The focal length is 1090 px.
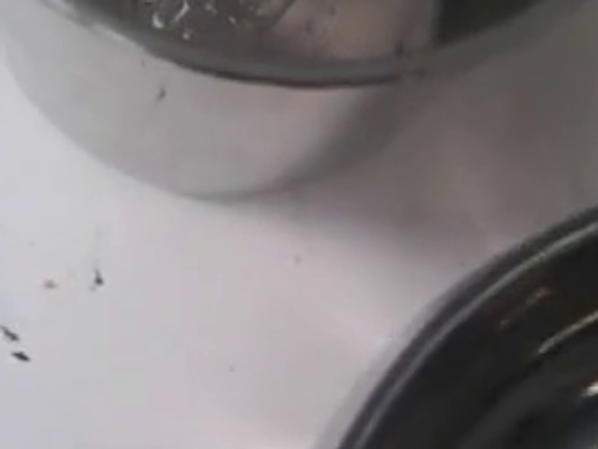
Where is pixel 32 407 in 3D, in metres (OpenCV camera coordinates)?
(-0.041, 0.028, 0.164)

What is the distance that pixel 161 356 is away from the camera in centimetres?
17.0

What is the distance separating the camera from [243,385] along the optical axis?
0.564 ft

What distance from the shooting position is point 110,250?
0.172 metres

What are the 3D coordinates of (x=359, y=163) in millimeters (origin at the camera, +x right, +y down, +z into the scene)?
(10, -10, 183)

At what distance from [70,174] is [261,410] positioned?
0.159ft

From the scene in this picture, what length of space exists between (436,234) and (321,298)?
0.075ft

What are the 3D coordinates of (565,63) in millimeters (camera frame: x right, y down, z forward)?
(47, -28, 195)

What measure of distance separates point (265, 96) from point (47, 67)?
79mm

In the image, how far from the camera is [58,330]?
16.8cm

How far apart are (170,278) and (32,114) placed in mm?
35

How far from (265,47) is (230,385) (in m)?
0.056

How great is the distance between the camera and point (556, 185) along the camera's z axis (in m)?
0.190

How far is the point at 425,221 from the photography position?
0.184 m

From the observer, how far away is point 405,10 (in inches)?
7.42

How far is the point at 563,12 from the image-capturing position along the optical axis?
107 millimetres

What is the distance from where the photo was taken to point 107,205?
0.174m

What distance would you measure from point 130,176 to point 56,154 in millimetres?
12
